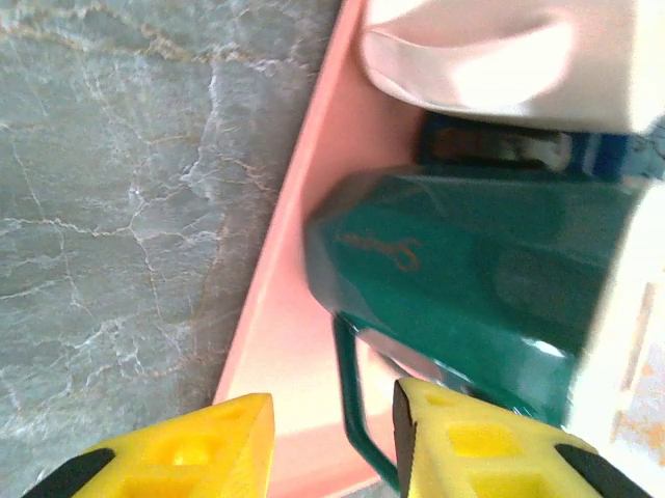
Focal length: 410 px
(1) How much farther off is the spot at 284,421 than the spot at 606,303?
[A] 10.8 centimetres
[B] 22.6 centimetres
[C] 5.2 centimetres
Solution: [A]
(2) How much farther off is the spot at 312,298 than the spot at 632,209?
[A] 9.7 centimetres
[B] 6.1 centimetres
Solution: [A]
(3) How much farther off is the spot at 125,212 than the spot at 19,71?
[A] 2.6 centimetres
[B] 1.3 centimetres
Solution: [A]
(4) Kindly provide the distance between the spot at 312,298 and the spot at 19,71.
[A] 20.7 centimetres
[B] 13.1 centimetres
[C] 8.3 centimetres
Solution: [B]
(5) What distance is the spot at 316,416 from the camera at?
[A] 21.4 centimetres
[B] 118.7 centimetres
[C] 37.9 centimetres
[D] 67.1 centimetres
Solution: [A]
